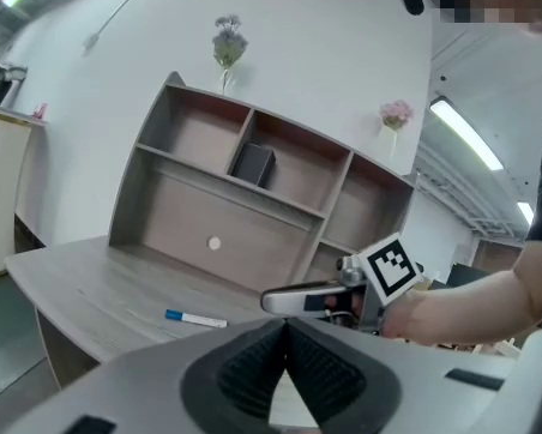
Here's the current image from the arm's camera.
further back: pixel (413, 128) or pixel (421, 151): Pixel (421, 151)
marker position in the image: (194, 320)
